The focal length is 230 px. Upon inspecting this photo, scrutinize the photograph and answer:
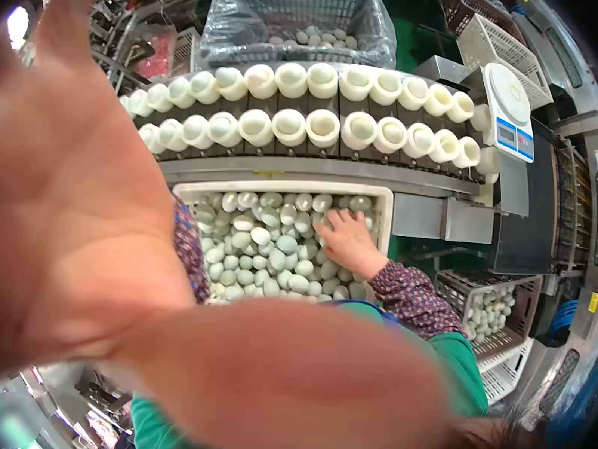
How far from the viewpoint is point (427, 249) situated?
1.30 meters

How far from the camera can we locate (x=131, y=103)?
38.7 centimetres

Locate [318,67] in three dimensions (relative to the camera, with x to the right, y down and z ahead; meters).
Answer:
(0.042, -0.298, 0.360)

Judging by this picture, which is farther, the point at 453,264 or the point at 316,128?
the point at 453,264

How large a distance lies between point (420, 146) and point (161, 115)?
0.58 meters

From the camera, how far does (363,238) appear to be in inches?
17.05

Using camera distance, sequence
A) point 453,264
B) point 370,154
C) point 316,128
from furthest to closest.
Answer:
point 453,264
point 370,154
point 316,128

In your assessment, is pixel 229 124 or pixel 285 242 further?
pixel 285 242

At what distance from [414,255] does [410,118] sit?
1040 mm

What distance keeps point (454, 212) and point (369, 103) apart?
0.31 m

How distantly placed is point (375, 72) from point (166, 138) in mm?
441

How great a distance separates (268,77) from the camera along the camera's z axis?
37.9 centimetres

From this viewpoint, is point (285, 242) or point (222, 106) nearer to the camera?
point (222, 106)

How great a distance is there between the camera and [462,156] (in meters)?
0.38

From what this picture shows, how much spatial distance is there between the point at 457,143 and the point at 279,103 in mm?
380

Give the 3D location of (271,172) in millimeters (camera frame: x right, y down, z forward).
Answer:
(-58, -111, 472)

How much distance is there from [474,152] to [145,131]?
0.72 m

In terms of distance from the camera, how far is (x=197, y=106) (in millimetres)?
437

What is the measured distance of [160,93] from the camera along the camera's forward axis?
1.242 ft

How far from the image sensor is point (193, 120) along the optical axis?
14.94 inches

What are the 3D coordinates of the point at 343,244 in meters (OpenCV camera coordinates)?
(0.084, 0.037, 0.431)

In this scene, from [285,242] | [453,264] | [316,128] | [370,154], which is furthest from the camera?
[453,264]

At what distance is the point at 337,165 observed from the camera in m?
0.45
